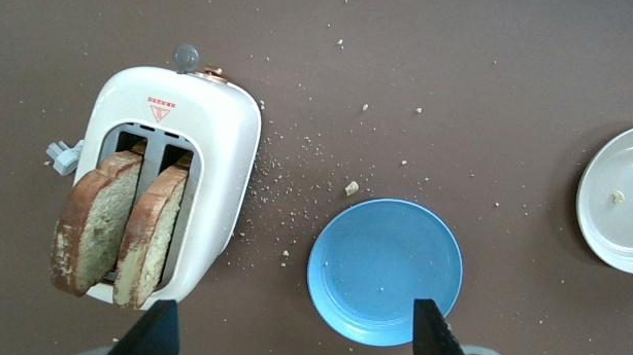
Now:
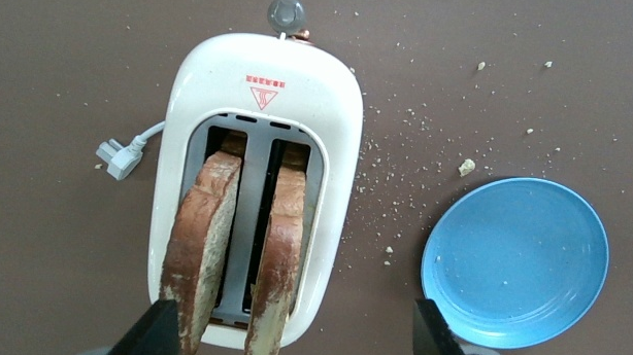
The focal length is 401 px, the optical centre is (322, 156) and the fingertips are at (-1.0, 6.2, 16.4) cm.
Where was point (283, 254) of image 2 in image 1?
[144, 218]
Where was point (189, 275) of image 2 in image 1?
[76, 226]
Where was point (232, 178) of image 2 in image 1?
[128, 169]
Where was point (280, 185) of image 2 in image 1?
[161, 176]
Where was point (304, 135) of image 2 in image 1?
[188, 143]
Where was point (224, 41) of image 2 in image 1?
[136, 71]
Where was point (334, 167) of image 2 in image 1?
[209, 168]
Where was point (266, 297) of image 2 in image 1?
[128, 246]
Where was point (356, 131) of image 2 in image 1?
[230, 144]
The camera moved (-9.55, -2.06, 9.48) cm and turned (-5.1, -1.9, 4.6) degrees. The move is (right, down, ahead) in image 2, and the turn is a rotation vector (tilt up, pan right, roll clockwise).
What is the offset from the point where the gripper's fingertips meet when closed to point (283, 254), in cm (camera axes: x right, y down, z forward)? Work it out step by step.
Match in image 1: (144, 218)
Lens distortion: small
Corrected for the turn = (144, 218) rotated by (5.1, 1.9, -4.6) degrees = (166, 194)
Parallax in x = 166 - 283 = -117 px
Pixels from centre = 166 - 322 = -156 px
Depth = (focal length * move right - pixels from centre * move ahead) / parallax = (401 * (-9.55) - (-156) * 9.48) / (-117) = (-3829.55 - (-1478.88)) / (-117) = -2350.67 / (-117) = 20.1 cm
Right of the camera = (x - centre x) * depth / focal length = (283 - 322) * 20.1 / 401 = -2.0 cm
Down from the camera = (y - centre y) * depth / focal length = (254 - 156) * 20.1 / 401 = 4.9 cm
From the fingertips = (right, down, depth) - fingertips = (-2.0, 4.9, 20.1) - (-1.0, 6.2, 16.4) = (-1.0, -1.3, 3.7) cm
Between the fingers? no
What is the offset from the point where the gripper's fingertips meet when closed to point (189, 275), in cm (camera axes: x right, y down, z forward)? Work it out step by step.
Match in image 1: (76, 226)
Lens distortion: small
Corrected for the turn = (76, 226) rotated by (5.1, 1.9, -4.6) degrees = (102, 207)
Parallax in x = 102 - 189 = -87 px
Pixels from centre = 102 - 322 = -220 px
Depth = (focal length * move right - pixels from centre * move ahead) / parallax = (401 * (-9.55) - (-220) * 9.48) / (-87) = (-3829.55 - (-2085.6)) / (-87) = -1743.95 / (-87) = 20.0 cm
Right of the camera = (x - centre x) * depth / focal length = (189 - 322) * 20.0 / 401 = -6.6 cm
Down from the camera = (y - centre y) * depth / focal length = (275 - 156) * 20.0 / 401 = 5.9 cm
From the fingertips = (right, down, depth) - fingertips = (-6.6, 5.9, 20.0) - (-1.0, 6.2, 16.4) = (-5.6, -0.3, 3.6) cm
Between the fingers? no
